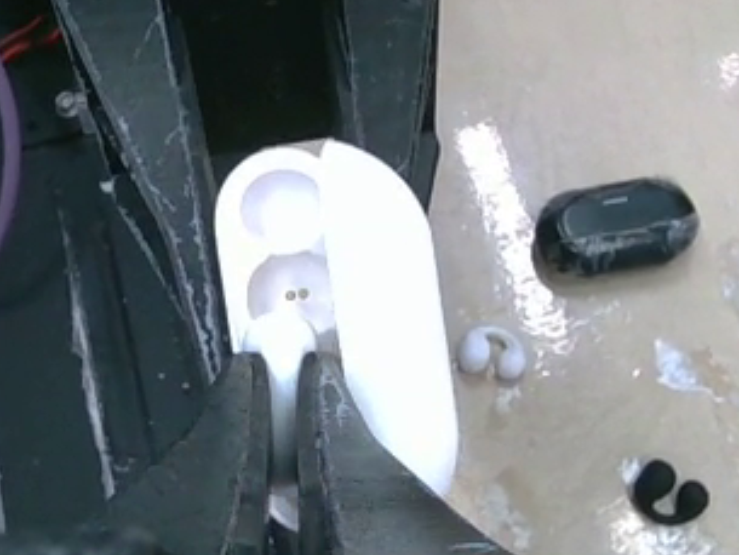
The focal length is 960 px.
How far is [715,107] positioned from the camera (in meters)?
0.448

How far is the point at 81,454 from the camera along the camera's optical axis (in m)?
0.408

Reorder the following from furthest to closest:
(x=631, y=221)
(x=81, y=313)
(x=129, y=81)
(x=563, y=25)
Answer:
(x=563, y=25) > (x=81, y=313) > (x=631, y=221) > (x=129, y=81)

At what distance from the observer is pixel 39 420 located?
415 mm

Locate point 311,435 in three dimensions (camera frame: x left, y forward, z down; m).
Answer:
(0.007, 0.107, 0.018)

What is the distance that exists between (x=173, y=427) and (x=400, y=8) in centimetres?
28.7

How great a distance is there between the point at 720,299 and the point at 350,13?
0.302 metres

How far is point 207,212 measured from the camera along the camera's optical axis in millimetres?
163

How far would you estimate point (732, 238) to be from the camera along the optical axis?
0.425m

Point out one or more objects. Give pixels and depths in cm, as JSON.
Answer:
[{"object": "black earbud", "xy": [669, 498], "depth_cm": 38.8}, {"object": "closed black case", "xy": [616, 226], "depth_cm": 40.4}]

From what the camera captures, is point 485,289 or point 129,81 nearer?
point 129,81

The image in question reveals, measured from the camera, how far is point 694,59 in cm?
45.7

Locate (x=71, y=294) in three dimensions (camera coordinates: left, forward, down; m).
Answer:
(0.139, 0.434, 0.008)

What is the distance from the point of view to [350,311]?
14.3 cm

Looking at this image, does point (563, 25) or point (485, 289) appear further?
point (563, 25)

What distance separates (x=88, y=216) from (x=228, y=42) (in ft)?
0.900

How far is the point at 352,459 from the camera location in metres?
0.098
